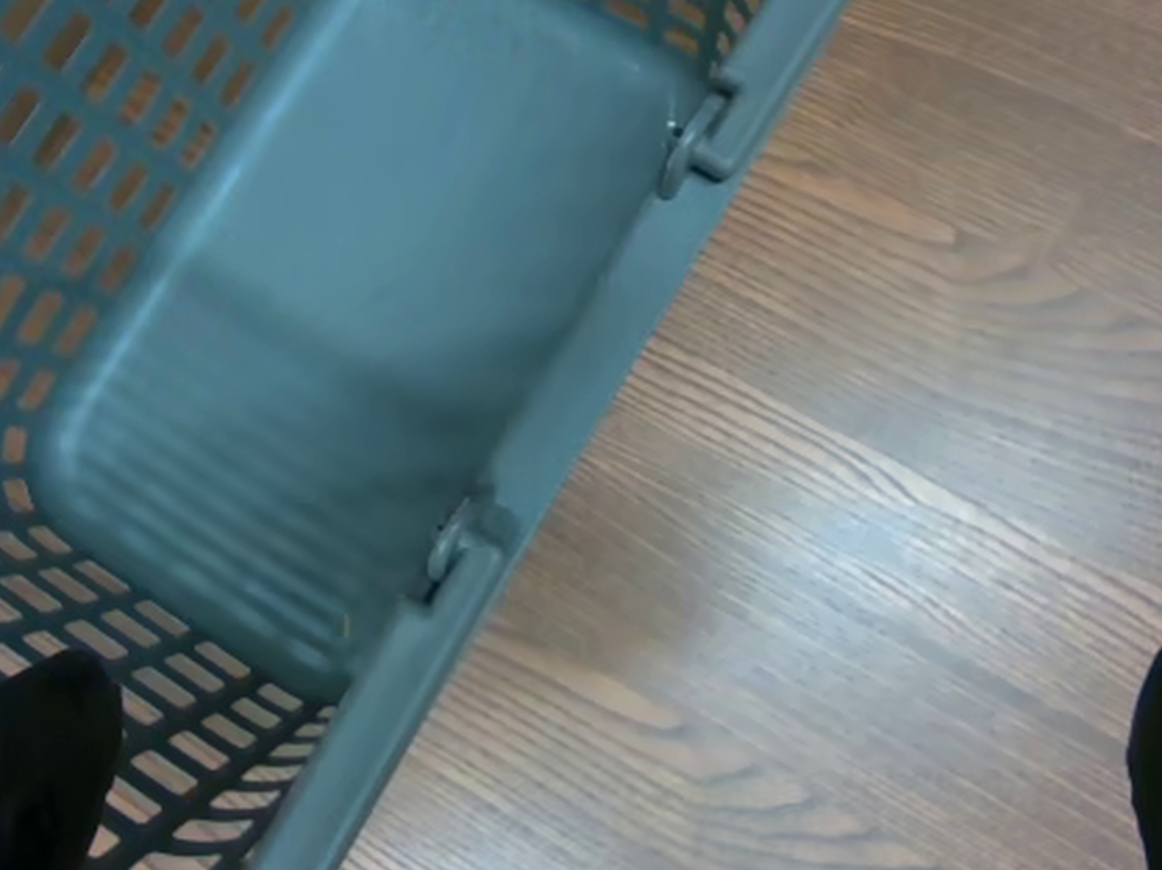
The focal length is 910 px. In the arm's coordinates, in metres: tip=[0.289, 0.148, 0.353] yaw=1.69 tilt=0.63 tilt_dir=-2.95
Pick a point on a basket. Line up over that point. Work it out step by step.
Basket: at (221, 173)
Spot straight below the gripper: (634, 575)
Gap right in the image ≈ -0.217 m
Gap up in the image ≈ 0.203 m
Image right, in the arm's axes = (cos(yaw), sin(yaw)) = (cos(1.69), sin(1.69)) = (-0.119, 0.993)
Image up, in the arm's axes = (-sin(yaw), cos(yaw)) = (-0.993, -0.119)
Move = gap right × image right + gap up × image up = -0.217 × (-0.119, 0.993) + 0.203 × (-0.993, -0.119) = (-0.176, -0.240) m
New position = tip + move = (0.289, 0.148) + (-0.176, -0.240) = (0.113, -0.092) m
Length of the move = √((-0.176)² + (-0.240)²) = 0.298 m
Already lined up (within 0.02 m)? 0.298 ≥ 0.02, so no
